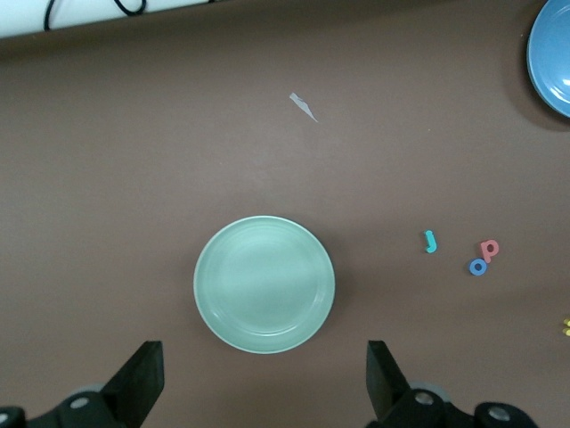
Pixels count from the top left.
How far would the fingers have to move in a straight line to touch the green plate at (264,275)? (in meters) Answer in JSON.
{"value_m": 0.345}

